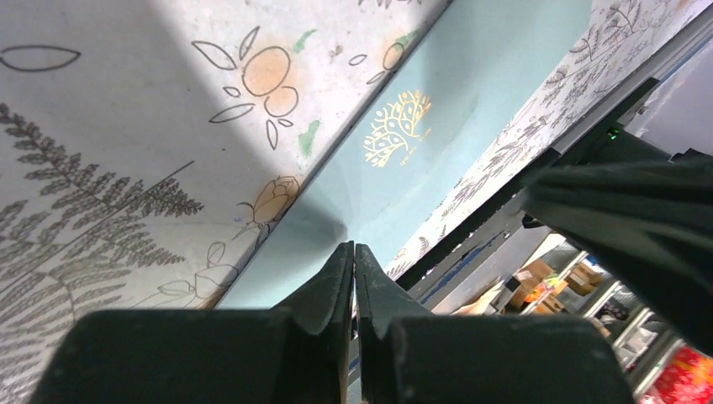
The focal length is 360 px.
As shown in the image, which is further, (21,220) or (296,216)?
(296,216)

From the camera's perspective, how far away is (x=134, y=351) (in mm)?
31

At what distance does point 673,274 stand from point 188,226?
0.15m

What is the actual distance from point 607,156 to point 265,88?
39.3cm

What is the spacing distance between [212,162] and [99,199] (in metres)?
0.03

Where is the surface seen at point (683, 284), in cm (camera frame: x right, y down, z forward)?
(10.4, 2.5, 11.4)

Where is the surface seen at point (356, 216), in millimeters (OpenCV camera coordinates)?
(-1, 5, 157)

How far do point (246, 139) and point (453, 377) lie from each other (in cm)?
8.0

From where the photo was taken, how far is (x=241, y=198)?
106mm

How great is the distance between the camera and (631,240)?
0.11 m

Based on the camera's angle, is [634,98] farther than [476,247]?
Yes

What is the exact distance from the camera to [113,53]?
63mm

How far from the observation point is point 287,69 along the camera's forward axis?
0.290 ft

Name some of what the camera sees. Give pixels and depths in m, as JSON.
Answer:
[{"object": "gold tree emblem", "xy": [395, 128], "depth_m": 0.133}]

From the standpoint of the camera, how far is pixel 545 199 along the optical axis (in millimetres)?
118

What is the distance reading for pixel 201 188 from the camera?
9.4 cm

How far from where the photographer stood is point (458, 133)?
169 mm

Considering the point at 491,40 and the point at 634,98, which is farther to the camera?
the point at 634,98
